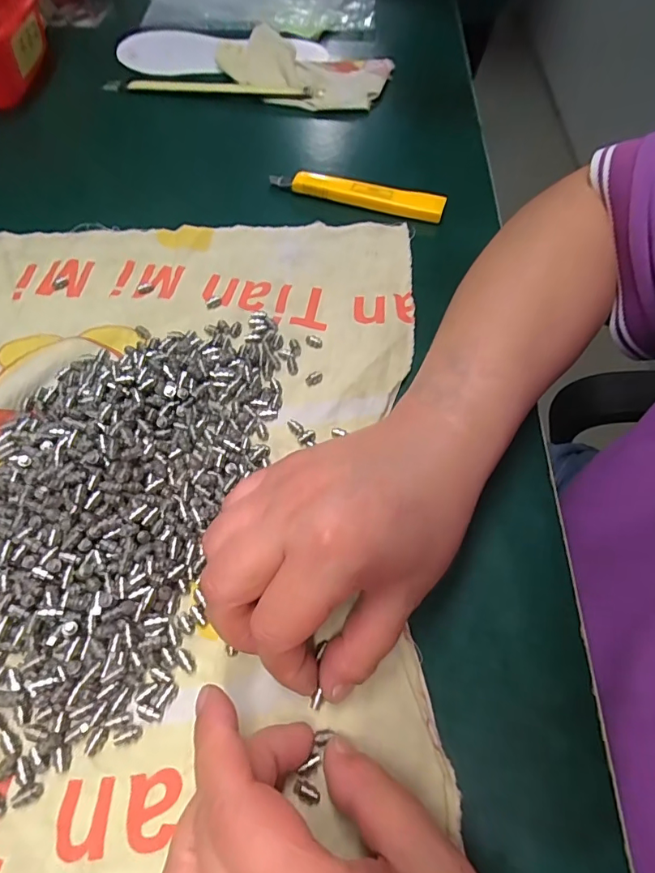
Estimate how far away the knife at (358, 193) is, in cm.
35.5
